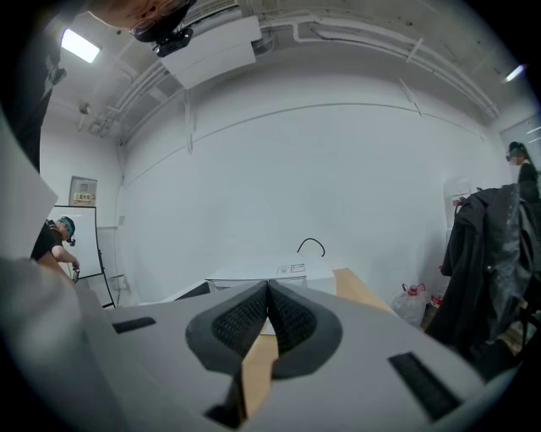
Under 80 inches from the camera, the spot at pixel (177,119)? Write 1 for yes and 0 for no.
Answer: 1
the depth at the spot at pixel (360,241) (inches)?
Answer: 31.5 inches
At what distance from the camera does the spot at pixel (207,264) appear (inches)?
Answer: 39.5 inches
